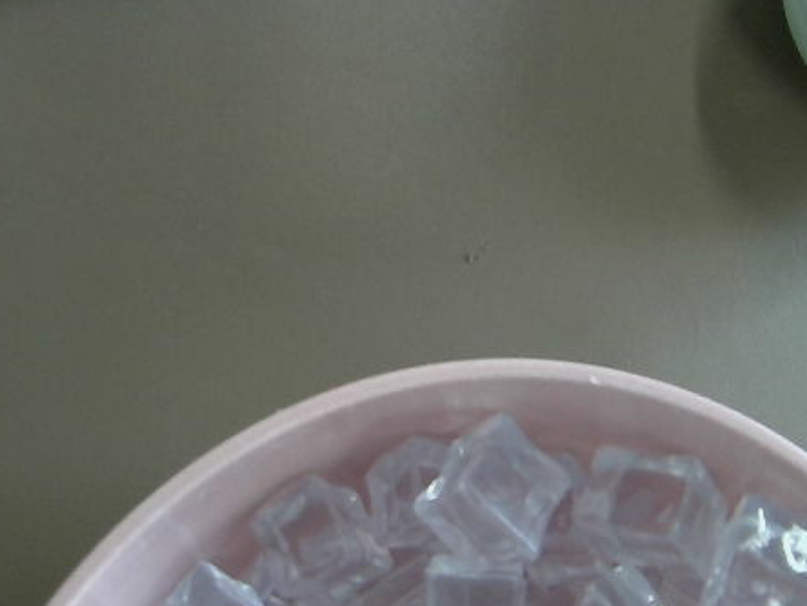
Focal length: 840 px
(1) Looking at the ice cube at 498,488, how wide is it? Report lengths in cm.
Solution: 2.7 cm.
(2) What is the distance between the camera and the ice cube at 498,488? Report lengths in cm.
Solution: 17.8 cm.
